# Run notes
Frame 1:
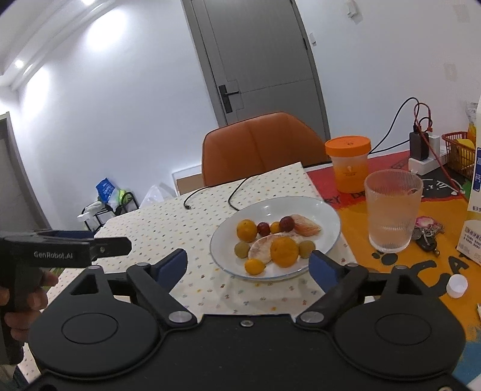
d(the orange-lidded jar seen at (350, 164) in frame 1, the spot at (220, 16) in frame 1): 169 cm
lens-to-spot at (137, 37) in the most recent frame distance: 135 cm
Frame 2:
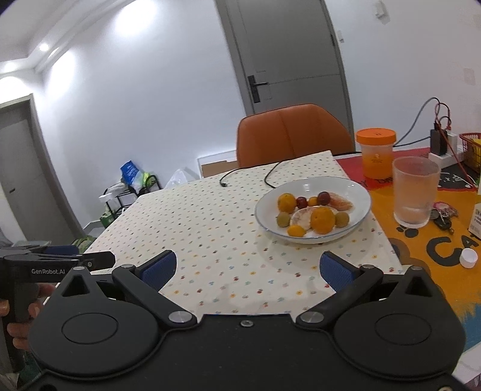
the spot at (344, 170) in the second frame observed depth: 54 cm
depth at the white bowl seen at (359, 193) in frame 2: 37 cm
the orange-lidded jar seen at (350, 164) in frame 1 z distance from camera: 41 cm
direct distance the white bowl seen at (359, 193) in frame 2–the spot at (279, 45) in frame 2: 161 cm
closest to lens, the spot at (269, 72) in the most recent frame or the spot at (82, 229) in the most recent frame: the spot at (269, 72) in the most recent frame
